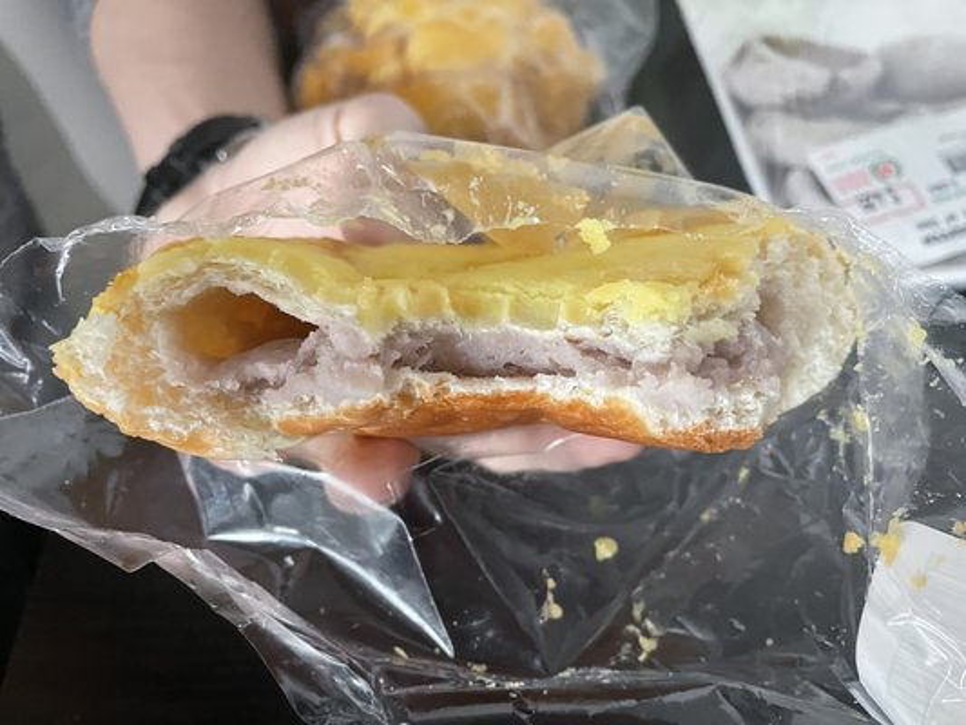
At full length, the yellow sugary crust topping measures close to 9 centimeters.
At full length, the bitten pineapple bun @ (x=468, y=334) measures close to 11 centimeters.
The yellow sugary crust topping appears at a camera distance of 22 centimeters.
